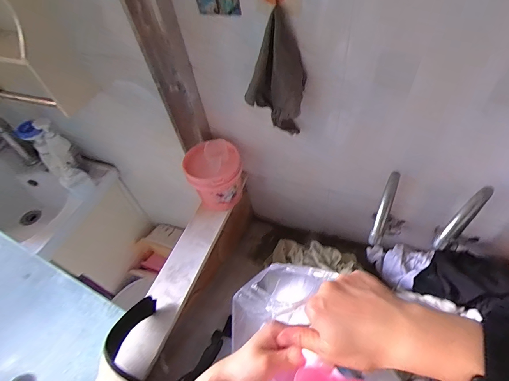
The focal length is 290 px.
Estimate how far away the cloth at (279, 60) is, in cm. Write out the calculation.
Opposite edges: (278, 3), (297, 134)
Physical size ≈ 22.7 cm
Size in the image = √((297 - 278)² + (134 - 3)²) = 132 px
Depth = focal length · physical size / size in the image = 290 · 22.7 / 132 = 49.9 cm
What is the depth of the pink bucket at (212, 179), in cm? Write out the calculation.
Opposite edges: (217, 138), (217, 211)
Physical size ≈ 16.4 cm
Size in the image = 211 - 138 = 73 px
Depth = focal length · physical size / size in the image = 290 · 16.4 / 73 = 65.2 cm
